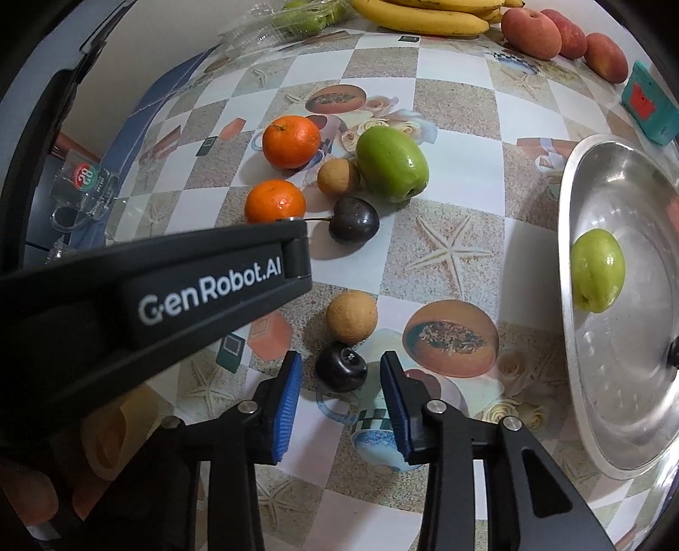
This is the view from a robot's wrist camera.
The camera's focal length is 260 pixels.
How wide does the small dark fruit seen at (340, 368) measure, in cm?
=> 2.5
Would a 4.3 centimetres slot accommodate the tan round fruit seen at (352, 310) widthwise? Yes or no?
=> yes
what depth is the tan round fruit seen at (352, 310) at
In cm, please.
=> 11.9
